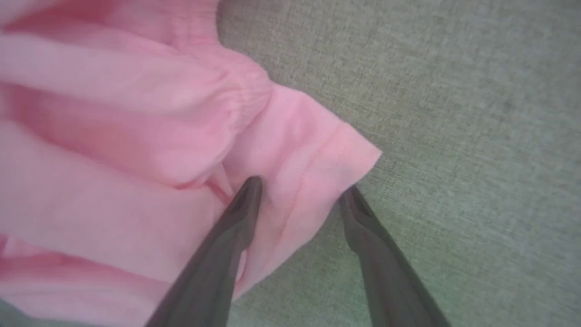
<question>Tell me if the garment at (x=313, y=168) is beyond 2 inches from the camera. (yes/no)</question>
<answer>Yes</answer>
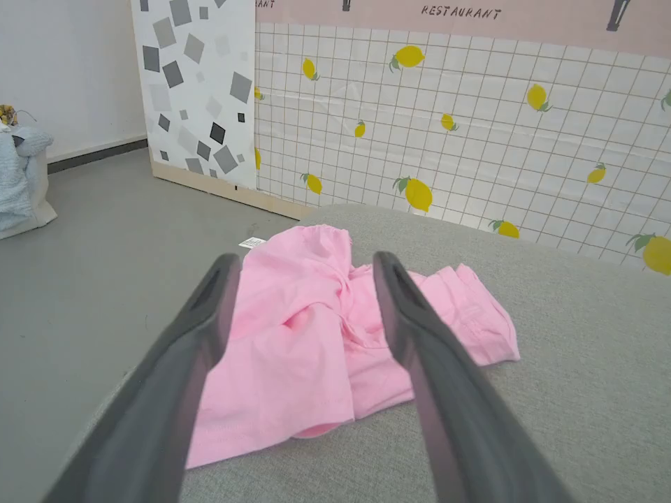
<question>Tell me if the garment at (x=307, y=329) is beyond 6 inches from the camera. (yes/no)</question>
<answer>Yes</answer>
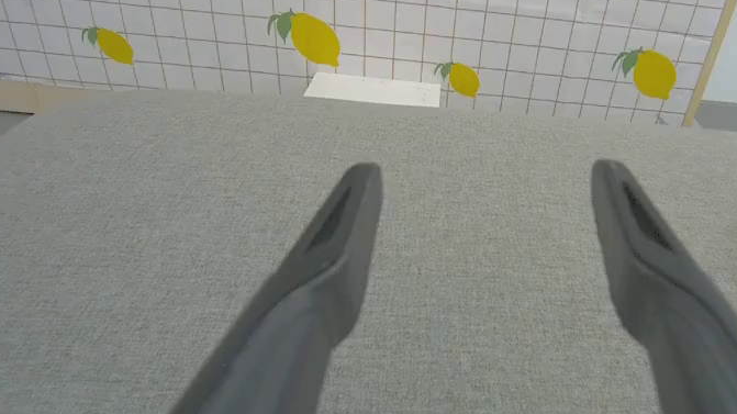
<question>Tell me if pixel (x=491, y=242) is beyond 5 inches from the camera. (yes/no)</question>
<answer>Yes</answer>
